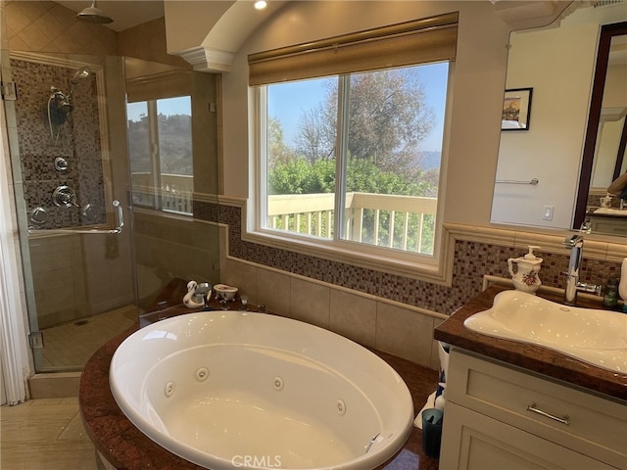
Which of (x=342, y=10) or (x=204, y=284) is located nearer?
(x=342, y=10)

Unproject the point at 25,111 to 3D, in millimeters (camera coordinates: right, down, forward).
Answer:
(-1962, -846, 2701)

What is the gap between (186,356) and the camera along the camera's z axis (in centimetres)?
238

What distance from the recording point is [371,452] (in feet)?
4.58

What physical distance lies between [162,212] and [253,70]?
1.26 m

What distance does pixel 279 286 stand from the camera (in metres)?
2.68

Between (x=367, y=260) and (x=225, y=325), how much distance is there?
1011 mm

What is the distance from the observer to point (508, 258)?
1694 mm

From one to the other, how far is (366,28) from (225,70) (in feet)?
3.67

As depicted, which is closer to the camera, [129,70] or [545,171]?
[545,171]

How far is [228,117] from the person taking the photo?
2830 millimetres

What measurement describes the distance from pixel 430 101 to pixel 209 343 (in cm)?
190

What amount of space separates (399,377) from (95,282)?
8.75 feet

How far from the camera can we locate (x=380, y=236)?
232 centimetres

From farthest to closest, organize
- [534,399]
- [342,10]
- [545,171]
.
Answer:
1. [342,10]
2. [545,171]
3. [534,399]

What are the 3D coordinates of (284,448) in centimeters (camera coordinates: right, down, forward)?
(-15, 110, 203)

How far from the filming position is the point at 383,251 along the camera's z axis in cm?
227

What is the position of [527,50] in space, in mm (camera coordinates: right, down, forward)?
(875, -755, 1618)

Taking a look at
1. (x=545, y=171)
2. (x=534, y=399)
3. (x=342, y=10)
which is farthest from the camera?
(x=342, y=10)

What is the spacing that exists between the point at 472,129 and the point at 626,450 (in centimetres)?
129

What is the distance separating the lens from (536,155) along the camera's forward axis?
1646 millimetres

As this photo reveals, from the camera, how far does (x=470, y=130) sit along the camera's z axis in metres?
1.79

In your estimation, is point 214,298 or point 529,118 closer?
point 529,118
